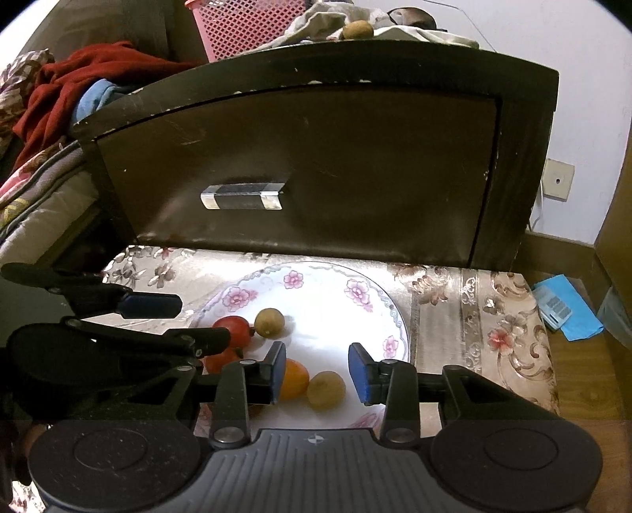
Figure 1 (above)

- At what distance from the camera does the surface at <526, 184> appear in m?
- 0.19 metres
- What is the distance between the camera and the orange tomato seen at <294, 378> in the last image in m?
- 0.19 metres
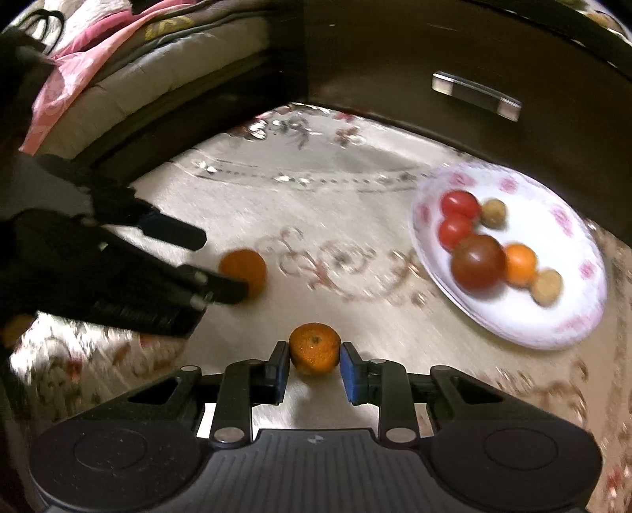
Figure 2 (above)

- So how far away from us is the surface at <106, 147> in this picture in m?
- 0.23 metres
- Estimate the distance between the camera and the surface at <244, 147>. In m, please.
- 0.31 metres
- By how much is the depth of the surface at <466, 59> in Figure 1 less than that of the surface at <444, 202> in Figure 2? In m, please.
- 0.08 metres
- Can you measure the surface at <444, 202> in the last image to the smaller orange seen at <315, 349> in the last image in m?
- 0.16 metres
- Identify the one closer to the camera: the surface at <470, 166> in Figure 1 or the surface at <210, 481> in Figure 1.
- the surface at <210, 481> in Figure 1
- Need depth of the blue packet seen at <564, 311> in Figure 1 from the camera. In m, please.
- 0.51 metres
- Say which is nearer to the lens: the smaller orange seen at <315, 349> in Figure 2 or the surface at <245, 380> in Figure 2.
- the surface at <245, 380> in Figure 2
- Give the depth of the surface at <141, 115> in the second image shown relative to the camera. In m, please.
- 0.25 metres
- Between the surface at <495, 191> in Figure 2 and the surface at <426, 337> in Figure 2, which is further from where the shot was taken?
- the surface at <495, 191> in Figure 2
